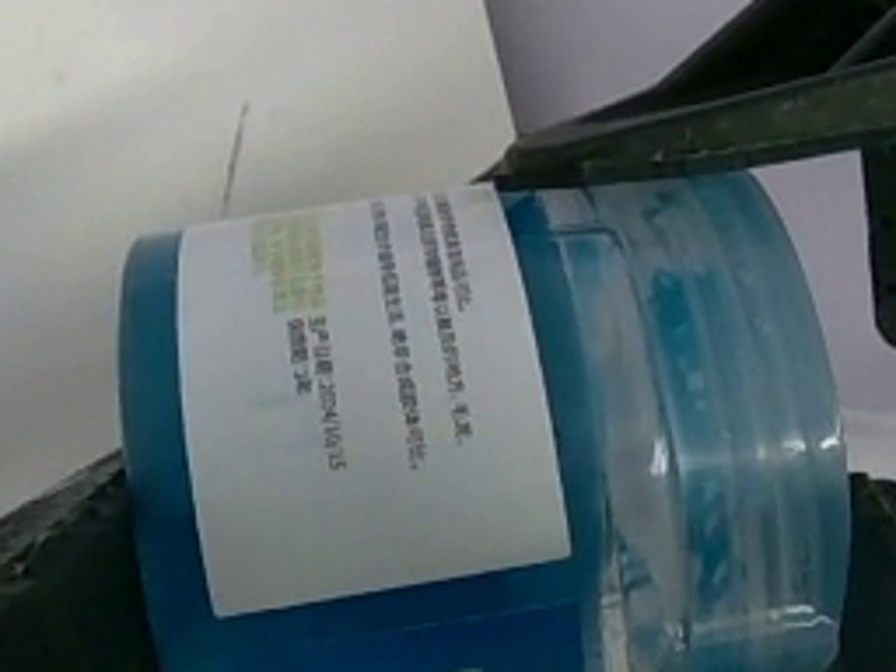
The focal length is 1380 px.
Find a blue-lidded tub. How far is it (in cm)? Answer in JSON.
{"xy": [484, 460], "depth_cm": 13.0}
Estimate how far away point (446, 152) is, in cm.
65.5
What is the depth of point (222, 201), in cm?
50.4
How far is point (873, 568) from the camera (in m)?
0.13
